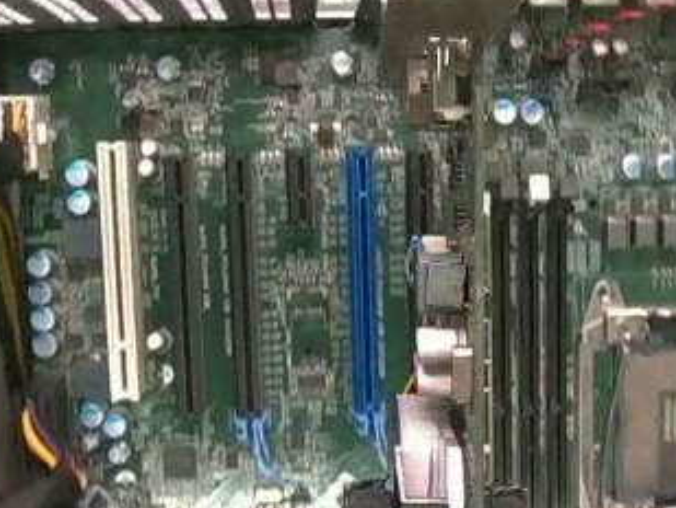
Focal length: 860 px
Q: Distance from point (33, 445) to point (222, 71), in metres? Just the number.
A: 0.136
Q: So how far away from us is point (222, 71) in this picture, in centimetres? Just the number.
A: 29.6
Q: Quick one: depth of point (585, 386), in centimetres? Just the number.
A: 30.8
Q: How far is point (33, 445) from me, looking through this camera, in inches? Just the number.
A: 10.7
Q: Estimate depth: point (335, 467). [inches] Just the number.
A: 12.1
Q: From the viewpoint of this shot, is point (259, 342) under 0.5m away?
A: Yes.
